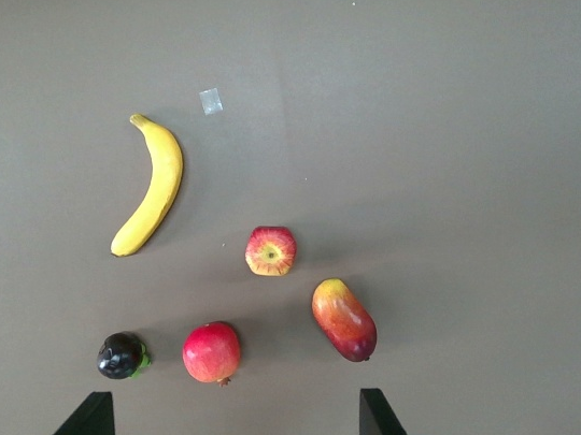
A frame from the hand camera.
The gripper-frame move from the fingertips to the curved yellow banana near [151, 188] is 13.8 centimeters left, 9.8 centimeters up and 38.1 centimeters forward.
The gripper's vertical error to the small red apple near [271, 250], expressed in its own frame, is 2.0 centimeters up.
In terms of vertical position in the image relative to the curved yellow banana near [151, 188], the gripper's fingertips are further down.
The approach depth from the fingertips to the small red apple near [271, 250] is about 35.6 centimeters.
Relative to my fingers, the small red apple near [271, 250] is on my right.
